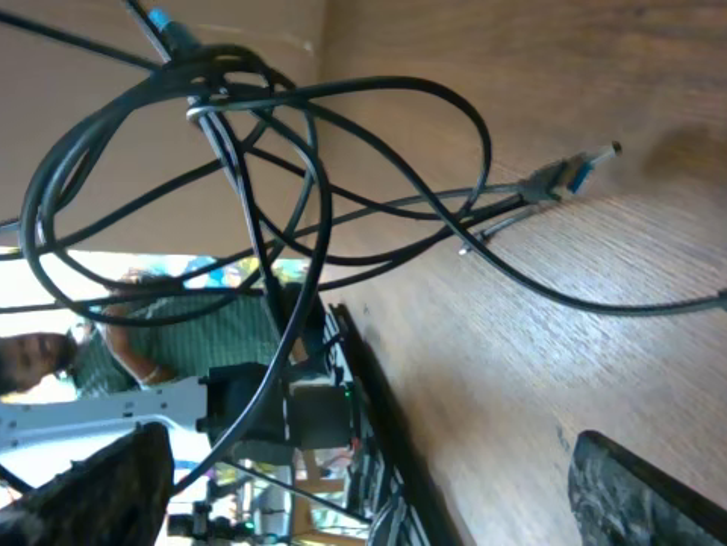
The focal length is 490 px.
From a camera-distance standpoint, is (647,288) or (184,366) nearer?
(647,288)

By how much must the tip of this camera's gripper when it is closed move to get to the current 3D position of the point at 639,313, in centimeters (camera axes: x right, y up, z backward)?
(11.1, 1.8, -10.2)

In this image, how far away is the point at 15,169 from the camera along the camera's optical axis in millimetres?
837

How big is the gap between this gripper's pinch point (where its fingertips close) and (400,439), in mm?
372

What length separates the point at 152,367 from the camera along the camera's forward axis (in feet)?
4.542

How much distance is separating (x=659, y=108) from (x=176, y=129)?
2.775ft

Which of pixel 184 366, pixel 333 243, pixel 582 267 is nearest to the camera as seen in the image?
pixel 582 267

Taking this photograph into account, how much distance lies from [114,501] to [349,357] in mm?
496

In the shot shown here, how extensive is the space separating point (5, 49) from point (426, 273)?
2.631 feet

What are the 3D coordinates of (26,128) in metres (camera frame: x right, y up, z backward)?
(-0.558, 0.240, -0.821)

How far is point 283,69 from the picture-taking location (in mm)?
870

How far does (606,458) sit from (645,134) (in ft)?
0.540

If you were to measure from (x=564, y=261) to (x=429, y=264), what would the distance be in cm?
16.5

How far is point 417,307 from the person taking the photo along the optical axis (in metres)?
0.425

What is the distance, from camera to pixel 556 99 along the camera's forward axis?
25.1 centimetres

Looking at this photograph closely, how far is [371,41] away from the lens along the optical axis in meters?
0.575

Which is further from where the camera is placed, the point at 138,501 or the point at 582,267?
the point at 582,267

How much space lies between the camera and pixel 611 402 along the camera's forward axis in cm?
21.2

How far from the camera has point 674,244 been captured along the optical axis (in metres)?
0.184

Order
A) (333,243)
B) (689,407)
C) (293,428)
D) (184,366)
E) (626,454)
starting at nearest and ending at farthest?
(626,454), (689,407), (293,428), (333,243), (184,366)

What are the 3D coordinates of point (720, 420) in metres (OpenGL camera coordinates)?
(0.123, -0.051, -0.165)

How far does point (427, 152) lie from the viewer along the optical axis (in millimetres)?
410

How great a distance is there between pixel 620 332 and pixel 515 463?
11.3cm

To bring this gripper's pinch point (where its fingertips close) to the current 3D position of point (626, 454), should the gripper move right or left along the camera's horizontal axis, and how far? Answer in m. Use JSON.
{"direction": "right", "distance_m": 0.041}

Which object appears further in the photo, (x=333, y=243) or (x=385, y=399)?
(x=333, y=243)

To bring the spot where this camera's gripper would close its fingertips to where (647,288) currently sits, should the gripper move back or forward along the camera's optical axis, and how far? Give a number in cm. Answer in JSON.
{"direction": "forward", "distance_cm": 10.0}

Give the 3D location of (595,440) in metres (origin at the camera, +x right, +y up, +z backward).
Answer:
(0.041, -0.030, -0.085)
